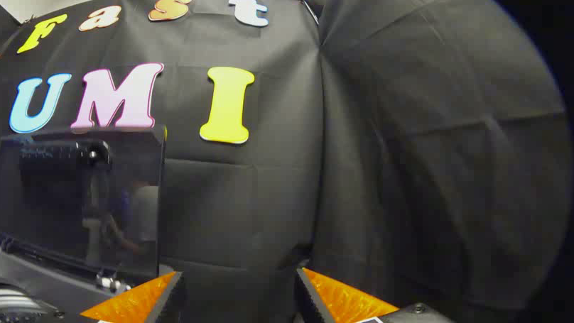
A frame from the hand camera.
**Give me the range from the camera to the point at (346, 182). Give it in inches. Use a full sentence.**
The estimated depth of the point at (346, 182) from the camera is 29.2 inches.

**What is the distance between the camera and the point at (123, 64) in inches? Use a full sentence.**
The distance from the camera to the point at (123, 64) comes out to 26.8 inches.

**How far away does the point at (123, 86) sit from the point where this was shot in inches? Tell me briefly.**
The point at (123, 86) sits 26.4 inches from the camera.

**How far from the camera would you say the point at (378, 218) is in inches? Use a full sentence.**
The picture puts the point at (378, 218) at a depth of 25.0 inches.

**At what distance from the camera does the point at (359, 63) appear in inches? Tell me briefly.**
The point at (359, 63) sits 28.7 inches from the camera.

**Using depth, how far is the point at (123, 64) from the point at (359, 63) in inches? Use a full sentence.**
The real-world distance between the point at (123, 64) and the point at (359, 63) is approximately 35.1 inches.

